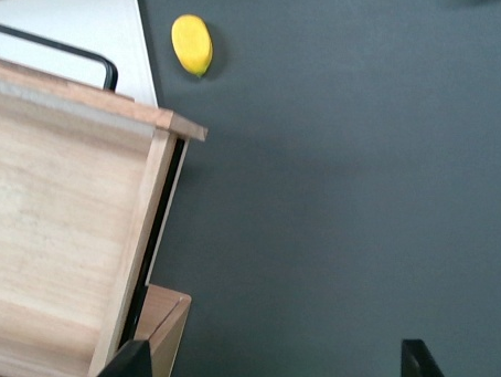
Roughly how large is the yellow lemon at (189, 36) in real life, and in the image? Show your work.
Physical size ≈ 8.5 cm
Edges: (183, 15), (202, 74)
Size in the image = √((202 - 183)² + (74 - 15)²) = 62 px
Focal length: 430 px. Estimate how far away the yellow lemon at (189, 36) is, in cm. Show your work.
Distance from the camera = focal length · physical size / size in the image = 430 · 8.5 / 62 = 59.0 cm
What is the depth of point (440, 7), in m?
0.65
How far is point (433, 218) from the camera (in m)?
0.69
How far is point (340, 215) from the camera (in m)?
0.68
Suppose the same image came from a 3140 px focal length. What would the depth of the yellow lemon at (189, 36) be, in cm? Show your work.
Distance from the camera = focal length · physical size / size in the image = 3140 · 8.5 / 62 = 430.5 cm
